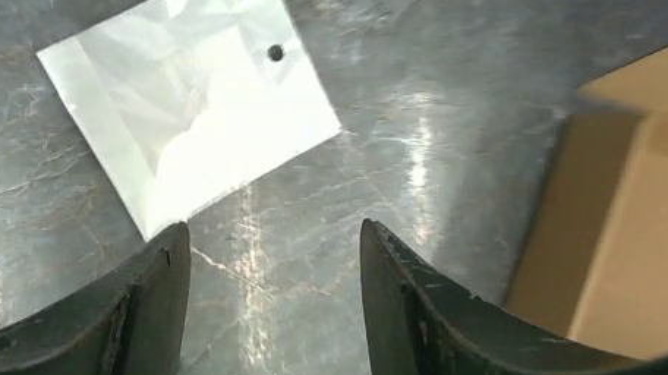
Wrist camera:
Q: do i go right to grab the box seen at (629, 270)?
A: Yes.
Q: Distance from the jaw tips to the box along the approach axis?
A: Around 0.107 m.
